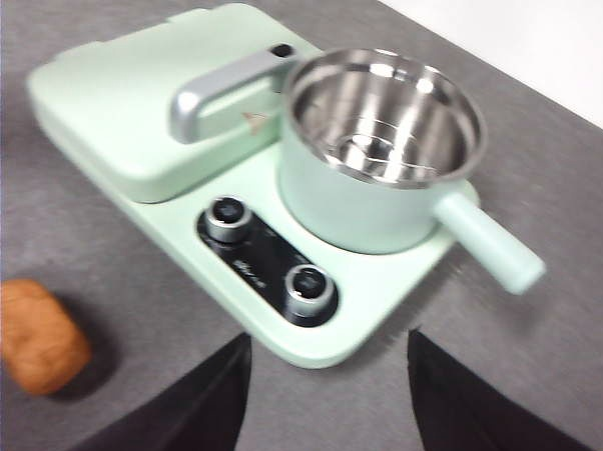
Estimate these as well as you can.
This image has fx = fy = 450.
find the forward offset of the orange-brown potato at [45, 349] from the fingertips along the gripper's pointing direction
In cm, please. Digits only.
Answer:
14.3
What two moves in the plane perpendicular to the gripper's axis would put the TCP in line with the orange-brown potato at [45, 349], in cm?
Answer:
left by 18.3, down by 10.0
